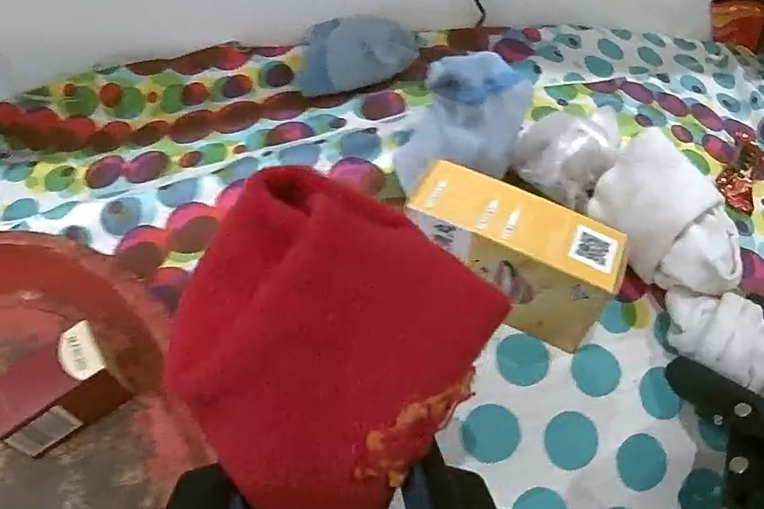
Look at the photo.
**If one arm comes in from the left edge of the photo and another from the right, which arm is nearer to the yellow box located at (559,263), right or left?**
Right

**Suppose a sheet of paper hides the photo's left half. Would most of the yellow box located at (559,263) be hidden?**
No

